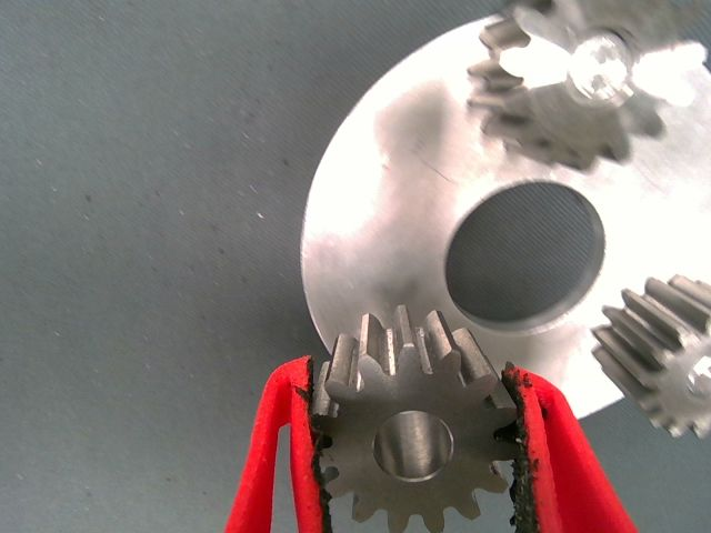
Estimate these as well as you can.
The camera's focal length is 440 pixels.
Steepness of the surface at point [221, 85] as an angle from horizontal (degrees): 0 deg
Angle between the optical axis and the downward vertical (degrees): 23 deg
